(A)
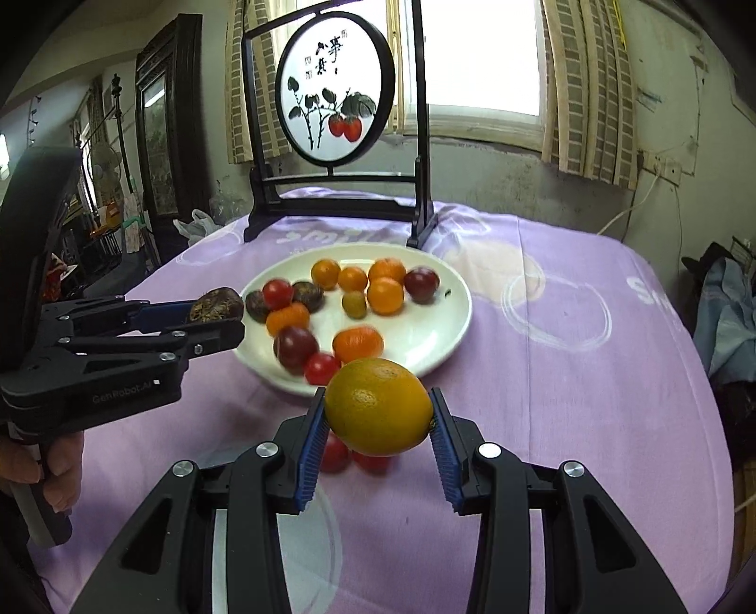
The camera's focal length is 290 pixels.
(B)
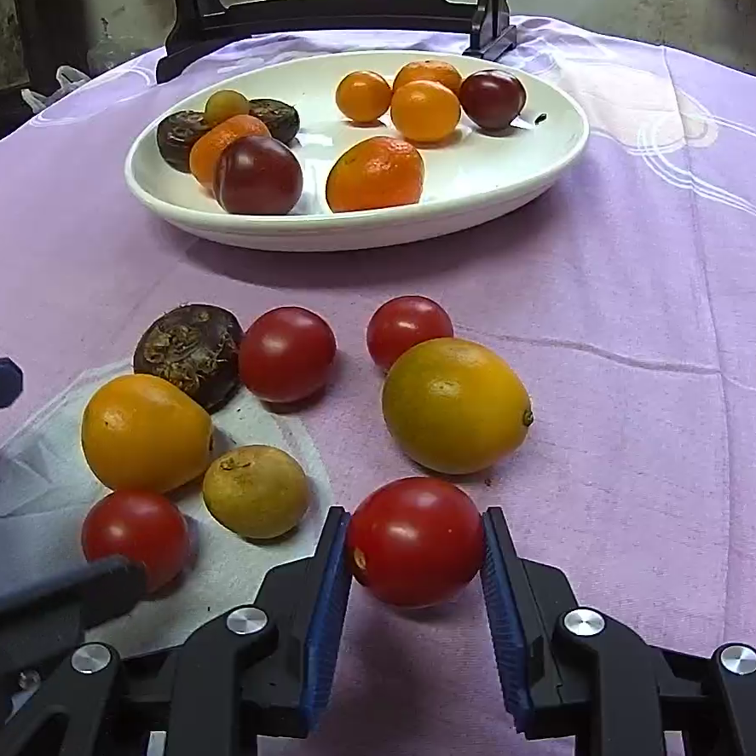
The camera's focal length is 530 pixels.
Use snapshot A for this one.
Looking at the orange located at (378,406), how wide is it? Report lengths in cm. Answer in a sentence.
To grasp the orange located at (378,406), the gripper must open about 3.7 cm.
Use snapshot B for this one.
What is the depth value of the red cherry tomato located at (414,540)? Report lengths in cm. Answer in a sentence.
The red cherry tomato located at (414,540) has a depth from the camera of 10.2 cm.
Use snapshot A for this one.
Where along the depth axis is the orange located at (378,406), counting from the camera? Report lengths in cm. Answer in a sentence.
The distance from the camera to the orange located at (378,406) is 9.6 cm.
